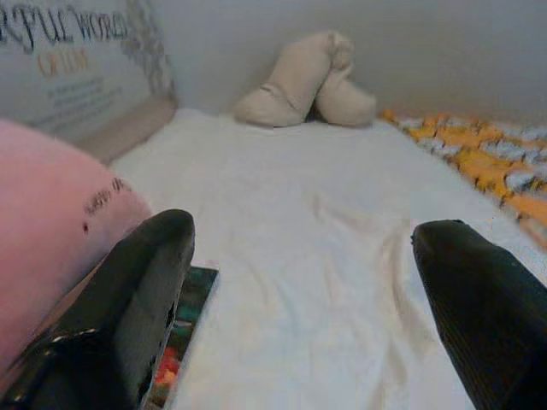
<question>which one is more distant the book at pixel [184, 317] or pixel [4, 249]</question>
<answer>the book at pixel [184, 317]</answer>
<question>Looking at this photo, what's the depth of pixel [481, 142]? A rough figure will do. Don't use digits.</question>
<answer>one hundred three centimetres</answer>
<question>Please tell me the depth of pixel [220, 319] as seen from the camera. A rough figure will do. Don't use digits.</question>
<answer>thirty-eight centimetres</answer>
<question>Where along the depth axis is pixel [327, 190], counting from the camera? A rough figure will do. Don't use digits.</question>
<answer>sixty-nine centimetres</answer>
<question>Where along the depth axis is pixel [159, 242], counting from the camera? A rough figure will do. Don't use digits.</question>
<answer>eight centimetres</answer>
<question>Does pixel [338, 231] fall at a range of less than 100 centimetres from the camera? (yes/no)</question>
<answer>yes</answer>
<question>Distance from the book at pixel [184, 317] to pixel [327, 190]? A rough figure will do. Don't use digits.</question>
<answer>forty-one centimetres</answer>
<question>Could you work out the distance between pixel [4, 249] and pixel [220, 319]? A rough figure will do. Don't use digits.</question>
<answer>twenty-one centimetres</answer>
